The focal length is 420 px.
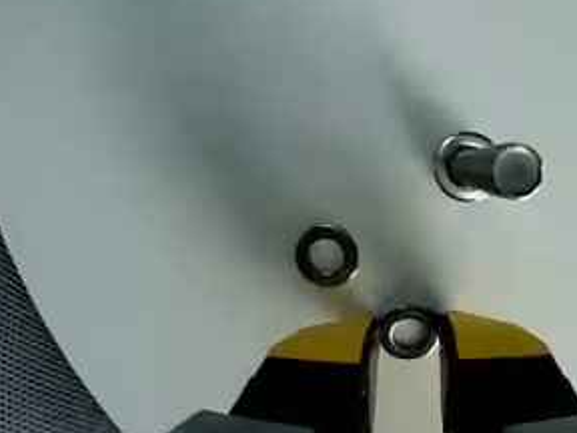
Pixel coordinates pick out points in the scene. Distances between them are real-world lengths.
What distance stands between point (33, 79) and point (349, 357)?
0.544ft

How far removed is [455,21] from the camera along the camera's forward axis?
0.11 meters

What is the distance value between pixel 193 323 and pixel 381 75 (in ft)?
0.35

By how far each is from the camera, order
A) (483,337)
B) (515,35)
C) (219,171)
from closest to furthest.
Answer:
(483,337) → (515,35) → (219,171)

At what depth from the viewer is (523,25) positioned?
0.348 feet

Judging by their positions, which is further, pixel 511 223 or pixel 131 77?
pixel 131 77

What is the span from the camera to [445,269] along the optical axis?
0.403 feet

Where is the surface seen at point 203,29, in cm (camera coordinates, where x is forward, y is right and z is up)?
(13.2, -3.1, 6.1)

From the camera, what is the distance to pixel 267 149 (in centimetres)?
13.1

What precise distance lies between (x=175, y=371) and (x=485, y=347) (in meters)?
0.12

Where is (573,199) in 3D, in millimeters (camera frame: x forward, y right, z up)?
(110, 87, 2)

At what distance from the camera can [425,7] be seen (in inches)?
4.46

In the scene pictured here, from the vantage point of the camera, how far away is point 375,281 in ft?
0.42

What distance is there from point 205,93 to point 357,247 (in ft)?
0.23

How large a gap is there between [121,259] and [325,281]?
0.253 feet

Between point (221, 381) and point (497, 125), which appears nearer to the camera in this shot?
point (497, 125)

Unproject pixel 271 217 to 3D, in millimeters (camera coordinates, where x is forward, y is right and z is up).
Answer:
(134, -5, 0)

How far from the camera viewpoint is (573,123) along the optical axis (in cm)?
10.7

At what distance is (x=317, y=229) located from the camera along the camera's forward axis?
0.13 metres

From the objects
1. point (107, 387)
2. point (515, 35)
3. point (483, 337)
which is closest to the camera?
point (483, 337)

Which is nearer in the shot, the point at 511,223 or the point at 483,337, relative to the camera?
the point at 483,337

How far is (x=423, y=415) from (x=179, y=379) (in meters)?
0.09

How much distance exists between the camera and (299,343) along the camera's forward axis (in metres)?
0.10
